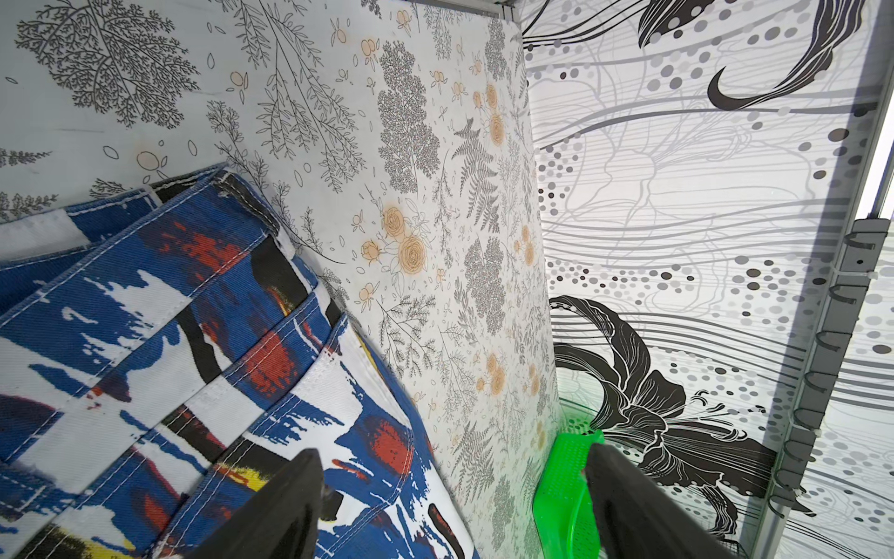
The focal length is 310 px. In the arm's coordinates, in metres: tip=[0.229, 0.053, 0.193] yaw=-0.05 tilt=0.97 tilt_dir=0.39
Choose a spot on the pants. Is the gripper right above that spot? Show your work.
Pants: pixel (193, 339)
Spot straight below the gripper: (244, 353)
Offset right in the image ~ -0.023 m
Offset up in the image ~ 0.012 m
Image right, in the arm's axes = (cos(yaw), sin(yaw)) = (cos(-0.05), sin(-0.05)) = (0.999, -0.050)
Image up, in the arm's axes = (-sin(yaw), cos(yaw)) = (0.050, 0.999)
Move = offset right * image right + offset up * image up = -0.023 * (0.999, -0.050) + 0.012 * (0.050, 0.999) = (-0.022, 0.013) m
New position = tip + move = (0.229, 0.053) + (-0.022, 0.013) = (0.207, 0.066) m
Length of the move = sqrt((-0.022)**2 + 0.013**2) = 0.026 m
Lined up (within 0.02 m)? 0.026 >= 0.02, so no
